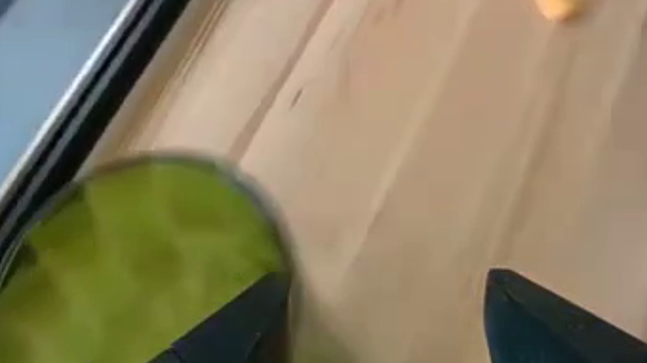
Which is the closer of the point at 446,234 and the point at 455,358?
the point at 455,358

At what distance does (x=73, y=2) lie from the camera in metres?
1.738

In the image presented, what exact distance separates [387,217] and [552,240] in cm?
8.5

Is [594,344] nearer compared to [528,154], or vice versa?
[594,344]

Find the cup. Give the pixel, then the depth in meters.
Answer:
(118, 293), 0.193 meters

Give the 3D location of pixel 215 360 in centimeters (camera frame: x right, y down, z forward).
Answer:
(-1.2, 2.1, 7.1)

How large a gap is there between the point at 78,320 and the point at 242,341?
0.130 metres

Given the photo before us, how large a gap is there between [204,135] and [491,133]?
16.9cm

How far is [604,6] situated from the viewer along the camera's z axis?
1.153 feet

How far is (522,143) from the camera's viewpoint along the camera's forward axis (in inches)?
12.91

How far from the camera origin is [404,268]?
0.314 meters

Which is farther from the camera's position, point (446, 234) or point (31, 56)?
point (31, 56)

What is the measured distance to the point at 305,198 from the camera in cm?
34.4

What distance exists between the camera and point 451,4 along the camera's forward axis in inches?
14.78

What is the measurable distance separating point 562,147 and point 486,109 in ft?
0.152

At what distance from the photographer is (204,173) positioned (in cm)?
20.0

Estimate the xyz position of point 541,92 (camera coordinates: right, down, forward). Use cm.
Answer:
(12.1, -4.9, 33.8)

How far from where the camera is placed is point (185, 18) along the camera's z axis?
420 millimetres
